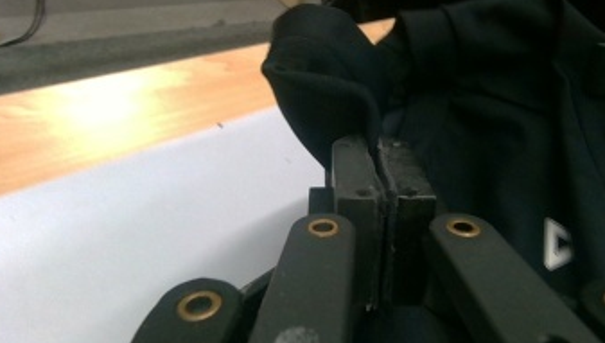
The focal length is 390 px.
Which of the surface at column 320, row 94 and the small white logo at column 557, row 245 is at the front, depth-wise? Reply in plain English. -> The surface at column 320, row 94, by the look of it.
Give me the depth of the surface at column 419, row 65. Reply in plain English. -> 7 in, roughly.
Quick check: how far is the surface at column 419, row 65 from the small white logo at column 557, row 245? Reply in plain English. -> approx 4 in
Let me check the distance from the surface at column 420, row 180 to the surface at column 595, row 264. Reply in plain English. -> It's about 5 in.
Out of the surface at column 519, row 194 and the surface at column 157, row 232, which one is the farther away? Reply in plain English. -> The surface at column 157, row 232, I'd say.
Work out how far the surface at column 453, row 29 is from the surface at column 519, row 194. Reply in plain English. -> They're about 3 in apart.
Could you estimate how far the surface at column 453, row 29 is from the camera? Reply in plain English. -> Its depth is about 7 in.
